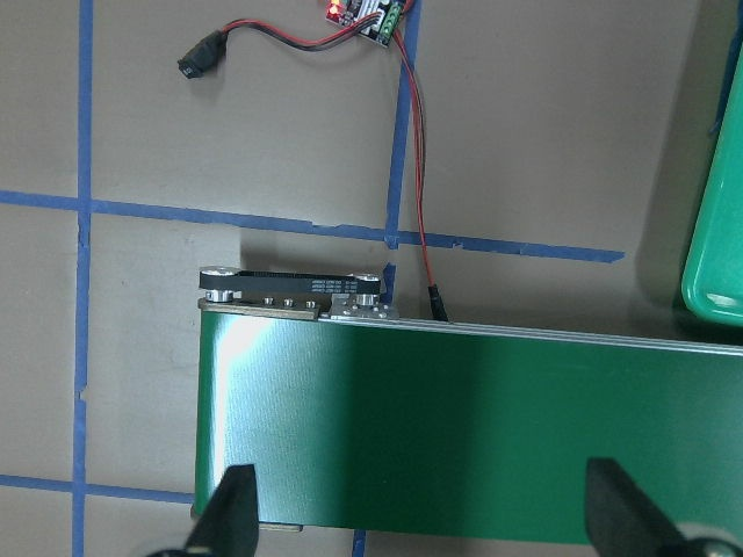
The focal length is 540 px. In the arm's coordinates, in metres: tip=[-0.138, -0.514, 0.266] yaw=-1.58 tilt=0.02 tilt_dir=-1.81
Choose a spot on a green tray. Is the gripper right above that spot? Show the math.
Green tray: at (713, 275)
Spot straight below the gripper: (389, 332)
Offset right in the picture ≈ 0.258 m
Offset up in the picture ≈ 0.025 m
Picture right, in the arm's axes = (cos(yaw), sin(yaw)) = (cos(-1.58), sin(-1.58)) = (-0.009, -1.000)
Picture up, in the arm's axes = (-sin(yaw), cos(yaw)) = (1.000, -0.009)
Move = offset right × picture right + offset up × picture up = 0.258 × (-0.009, -1.000) + 0.025 × (1.000, -0.009) = (0.023, -0.258) m
Target = tip + move = (-0.138, -0.514) + (0.023, -0.258) = (-0.115, -0.772) m
Length of the move = √(0.023² + (-0.258)²) = 0.259 m
Lined up (within 0.02 m)? 0.259 ≥ 0.02, so no
